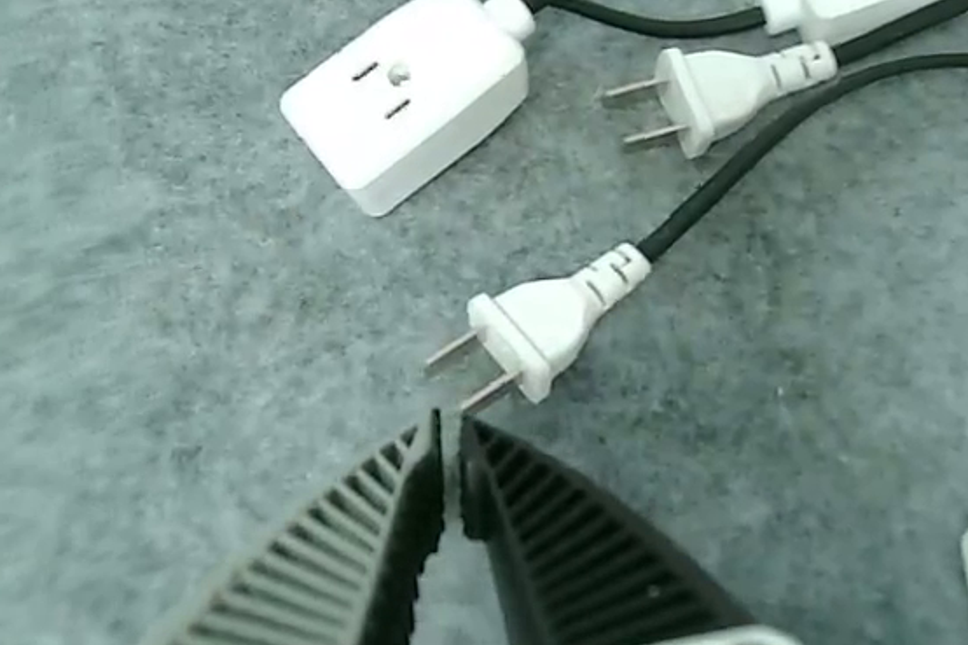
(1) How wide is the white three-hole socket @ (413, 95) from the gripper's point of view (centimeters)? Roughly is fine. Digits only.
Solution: 3
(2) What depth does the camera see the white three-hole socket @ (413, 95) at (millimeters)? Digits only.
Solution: 150
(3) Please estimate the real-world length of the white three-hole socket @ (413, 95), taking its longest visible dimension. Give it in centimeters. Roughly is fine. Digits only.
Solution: 5
